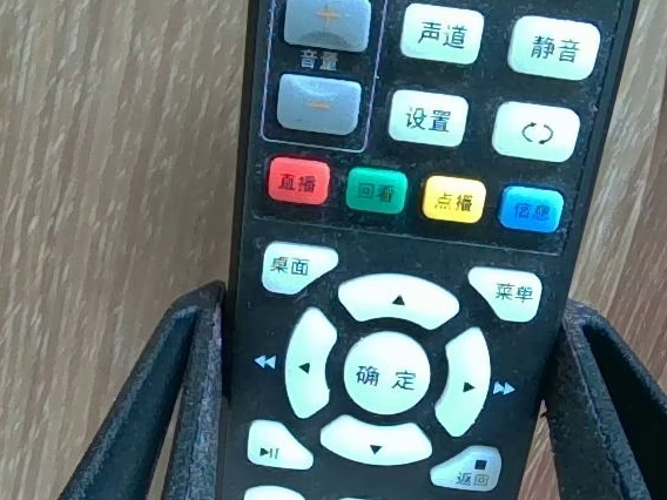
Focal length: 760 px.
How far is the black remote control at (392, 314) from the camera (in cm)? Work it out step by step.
Real span ~ 4.6 cm
Opposite edges: (228, 303), (558, 327)
Apparent span = sqrt((558 - 228)**2 + (327 - 303)**2) = 331 px
Depth = focal length * real span / apparent span = 760 * 4.6 / 331 = 10.6 cm
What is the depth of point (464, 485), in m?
0.113
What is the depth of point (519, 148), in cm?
9.9
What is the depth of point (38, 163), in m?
0.142
